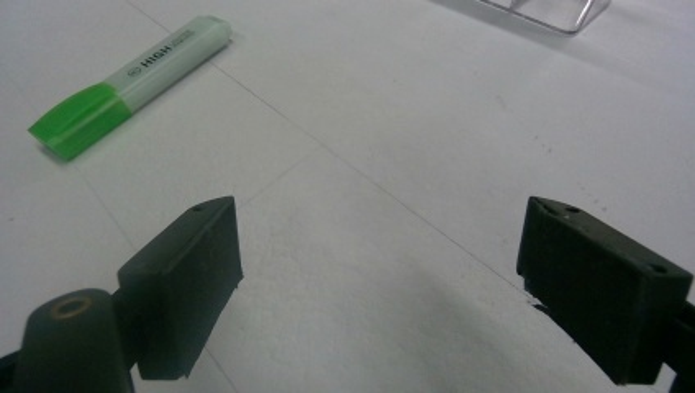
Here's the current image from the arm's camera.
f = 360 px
Q1. Camera-to-highlighter at [130, 84] range, in centimetres? Format: JSON
A1. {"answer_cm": 18.7}

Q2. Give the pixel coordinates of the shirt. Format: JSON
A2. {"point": null}

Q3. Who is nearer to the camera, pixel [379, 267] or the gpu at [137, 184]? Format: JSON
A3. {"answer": null}

Q4. What's the camera's distance to pixel [349, 257], in centimetres? Format: JSON
A4. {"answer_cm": 14.2}

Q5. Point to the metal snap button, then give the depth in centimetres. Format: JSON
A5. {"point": null, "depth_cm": null}

